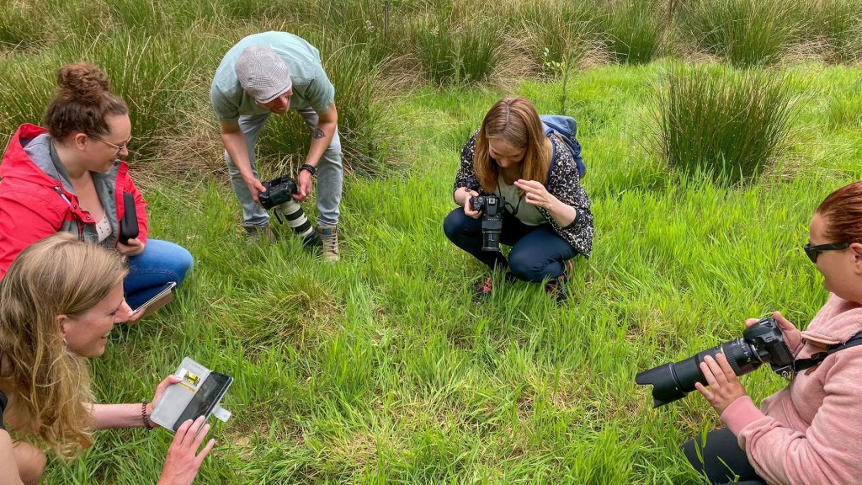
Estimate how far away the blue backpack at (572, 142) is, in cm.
304.1
